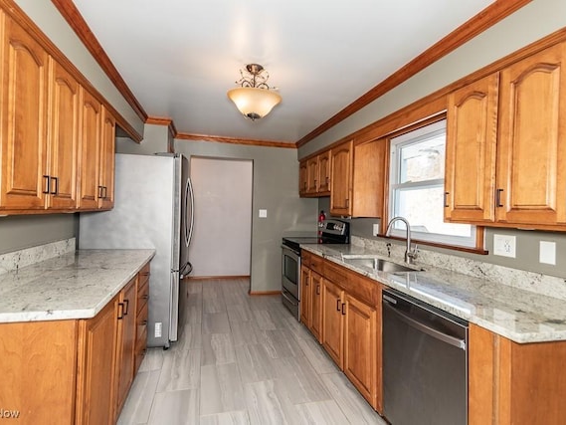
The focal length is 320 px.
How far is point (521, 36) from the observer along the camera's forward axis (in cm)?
154

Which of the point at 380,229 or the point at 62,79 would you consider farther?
the point at 380,229

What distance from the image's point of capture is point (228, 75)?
2519 mm

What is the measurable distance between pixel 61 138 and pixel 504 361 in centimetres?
226

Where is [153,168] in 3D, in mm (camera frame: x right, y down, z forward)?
(-1159, -392, 2894)

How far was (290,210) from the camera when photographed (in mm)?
4969

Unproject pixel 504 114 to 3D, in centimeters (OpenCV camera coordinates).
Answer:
(106, -47, 155)

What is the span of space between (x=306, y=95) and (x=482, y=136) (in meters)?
1.66

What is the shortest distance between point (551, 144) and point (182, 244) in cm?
277

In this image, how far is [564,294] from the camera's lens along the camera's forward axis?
148cm

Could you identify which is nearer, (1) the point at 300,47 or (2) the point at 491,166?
(2) the point at 491,166

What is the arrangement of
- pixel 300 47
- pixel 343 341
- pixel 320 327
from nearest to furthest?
pixel 300 47, pixel 343 341, pixel 320 327

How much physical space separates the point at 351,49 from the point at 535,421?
209 centimetres

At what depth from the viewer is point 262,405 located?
7.05 feet

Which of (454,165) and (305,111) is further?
(305,111)

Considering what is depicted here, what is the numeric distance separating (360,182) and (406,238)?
0.73 meters

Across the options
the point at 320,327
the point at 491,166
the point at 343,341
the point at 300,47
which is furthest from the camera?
the point at 320,327

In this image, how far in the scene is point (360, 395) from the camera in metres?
2.28

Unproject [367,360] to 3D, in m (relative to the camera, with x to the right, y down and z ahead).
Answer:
(0.55, 0.97, 2.11)

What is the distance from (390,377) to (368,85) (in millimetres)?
2164

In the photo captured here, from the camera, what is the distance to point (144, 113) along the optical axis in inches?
138

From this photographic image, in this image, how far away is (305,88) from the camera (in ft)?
9.12

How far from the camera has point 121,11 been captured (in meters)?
1.75
